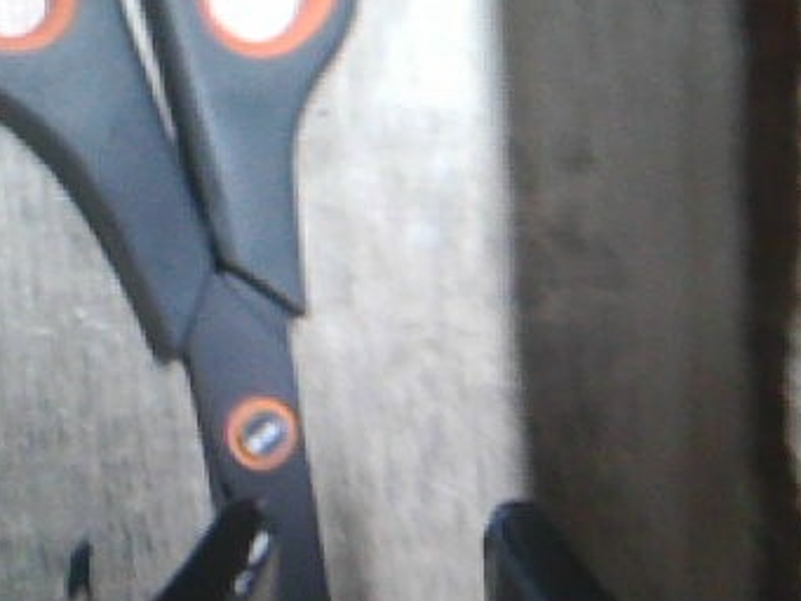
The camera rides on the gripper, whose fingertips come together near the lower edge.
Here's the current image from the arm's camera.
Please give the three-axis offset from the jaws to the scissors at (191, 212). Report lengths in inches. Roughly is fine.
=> 1 inch left, 1 inch up, 2 inches forward
